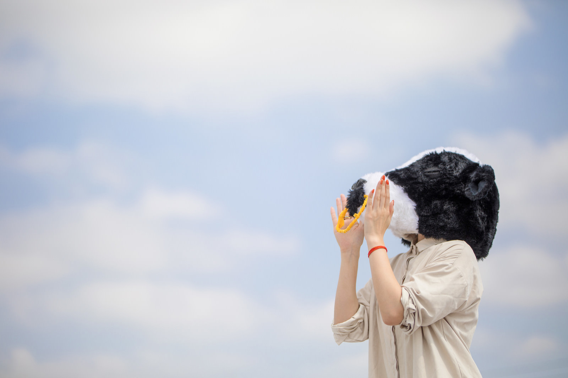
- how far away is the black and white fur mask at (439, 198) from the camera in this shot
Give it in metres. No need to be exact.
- 1.8 m
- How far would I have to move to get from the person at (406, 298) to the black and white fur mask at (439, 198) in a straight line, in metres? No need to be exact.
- 0.3 m
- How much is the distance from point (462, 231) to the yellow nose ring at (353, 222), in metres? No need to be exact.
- 0.3 m
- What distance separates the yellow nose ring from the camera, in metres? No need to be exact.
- 1.9 m
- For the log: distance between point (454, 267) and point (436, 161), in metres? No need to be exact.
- 0.3 m
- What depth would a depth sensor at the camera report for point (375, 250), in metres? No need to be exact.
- 1.7 m
